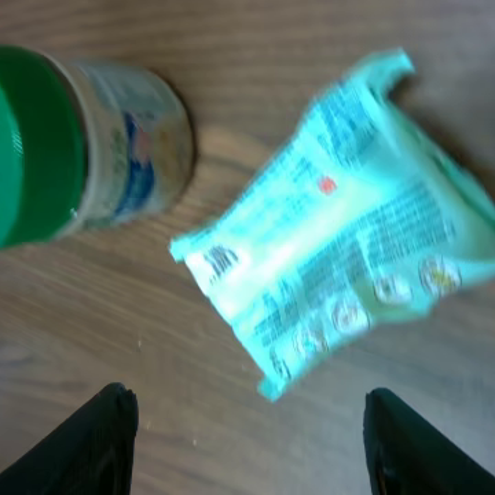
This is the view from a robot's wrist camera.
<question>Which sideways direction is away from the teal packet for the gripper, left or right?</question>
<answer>left</answer>
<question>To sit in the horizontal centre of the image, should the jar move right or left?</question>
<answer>right</answer>
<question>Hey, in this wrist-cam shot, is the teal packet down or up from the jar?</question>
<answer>down</answer>
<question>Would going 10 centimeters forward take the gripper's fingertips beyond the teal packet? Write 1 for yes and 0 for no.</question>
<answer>1</answer>
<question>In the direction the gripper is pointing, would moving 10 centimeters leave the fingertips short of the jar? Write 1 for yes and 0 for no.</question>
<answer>0</answer>
